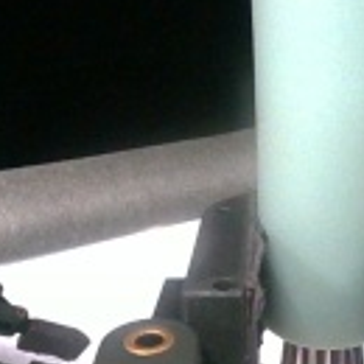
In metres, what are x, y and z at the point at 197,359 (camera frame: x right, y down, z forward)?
(0.002, 0.020, 0.068)

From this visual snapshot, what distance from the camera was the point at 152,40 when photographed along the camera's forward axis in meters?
1.357

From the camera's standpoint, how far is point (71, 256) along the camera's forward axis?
1.658ft

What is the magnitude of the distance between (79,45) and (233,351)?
128.0cm

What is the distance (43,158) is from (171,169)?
0.293m

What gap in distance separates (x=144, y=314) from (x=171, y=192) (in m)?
0.968

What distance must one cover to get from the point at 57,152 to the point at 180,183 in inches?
11.27

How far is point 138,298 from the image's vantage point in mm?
470

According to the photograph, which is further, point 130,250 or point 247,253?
point 130,250

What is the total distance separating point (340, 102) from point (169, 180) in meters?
1.369

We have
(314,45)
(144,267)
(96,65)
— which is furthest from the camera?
(96,65)

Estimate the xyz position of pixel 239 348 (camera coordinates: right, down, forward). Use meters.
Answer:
(0.007, 0.021, 0.075)

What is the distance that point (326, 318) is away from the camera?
0.305 ft

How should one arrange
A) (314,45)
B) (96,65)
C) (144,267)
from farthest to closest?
(96,65), (144,267), (314,45)

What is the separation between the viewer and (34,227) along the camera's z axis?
4.356ft

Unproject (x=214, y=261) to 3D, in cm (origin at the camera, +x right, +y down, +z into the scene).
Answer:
(0.5, 1.1, 8.3)

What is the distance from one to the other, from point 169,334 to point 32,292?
0.421 meters

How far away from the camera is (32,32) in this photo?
1.246 meters

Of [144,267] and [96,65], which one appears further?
[96,65]

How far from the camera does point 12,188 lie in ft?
4.672

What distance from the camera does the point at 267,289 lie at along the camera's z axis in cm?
10.0

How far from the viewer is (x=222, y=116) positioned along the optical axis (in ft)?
5.113
